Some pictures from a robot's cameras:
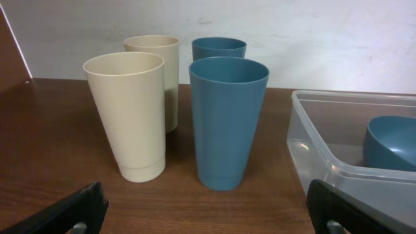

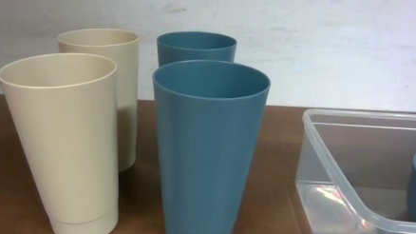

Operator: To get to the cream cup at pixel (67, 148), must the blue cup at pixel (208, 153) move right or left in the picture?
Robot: Left.
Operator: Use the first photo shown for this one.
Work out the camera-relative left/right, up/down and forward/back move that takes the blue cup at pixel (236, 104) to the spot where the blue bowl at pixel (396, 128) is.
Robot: Right by 29.1 centimetres, down by 3.3 centimetres, forward by 14.1 centimetres.
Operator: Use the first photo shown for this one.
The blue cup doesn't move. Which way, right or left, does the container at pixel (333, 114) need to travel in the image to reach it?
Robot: Left.
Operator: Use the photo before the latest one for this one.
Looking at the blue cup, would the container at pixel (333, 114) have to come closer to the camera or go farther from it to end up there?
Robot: Closer.
